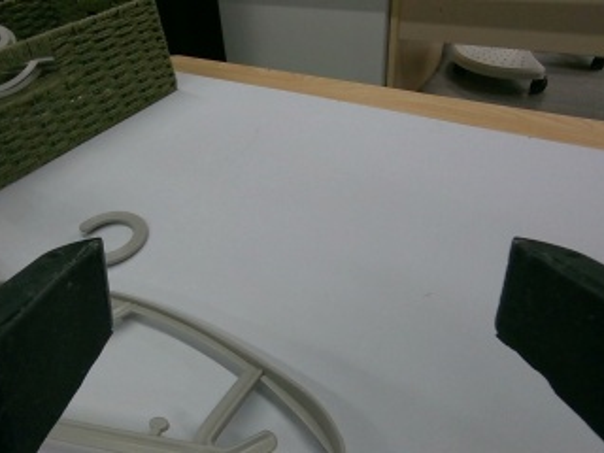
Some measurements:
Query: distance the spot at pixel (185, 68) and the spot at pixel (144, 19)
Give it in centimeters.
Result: 14.6
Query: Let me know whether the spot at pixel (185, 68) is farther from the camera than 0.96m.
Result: no
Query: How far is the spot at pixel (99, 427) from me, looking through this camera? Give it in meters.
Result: 0.211
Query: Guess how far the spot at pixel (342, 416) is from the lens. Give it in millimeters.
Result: 214
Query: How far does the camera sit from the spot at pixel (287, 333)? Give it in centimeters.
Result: 25.3
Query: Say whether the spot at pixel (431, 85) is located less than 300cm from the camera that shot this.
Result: yes
